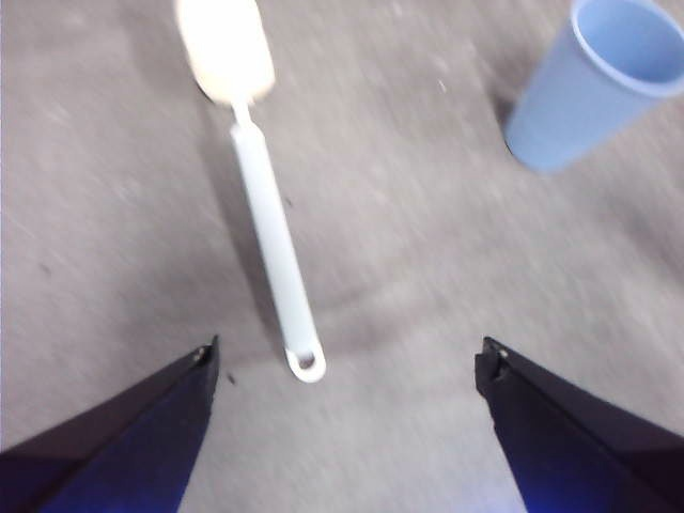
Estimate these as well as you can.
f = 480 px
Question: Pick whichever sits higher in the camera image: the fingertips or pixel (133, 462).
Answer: The fingertips are higher in the camera image.

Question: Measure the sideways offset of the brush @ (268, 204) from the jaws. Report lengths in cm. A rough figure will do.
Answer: Maybe 5 cm to the left.

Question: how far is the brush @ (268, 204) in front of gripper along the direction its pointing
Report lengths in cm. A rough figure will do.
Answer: Still 17 cm.

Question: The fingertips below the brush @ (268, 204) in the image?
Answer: Yes.

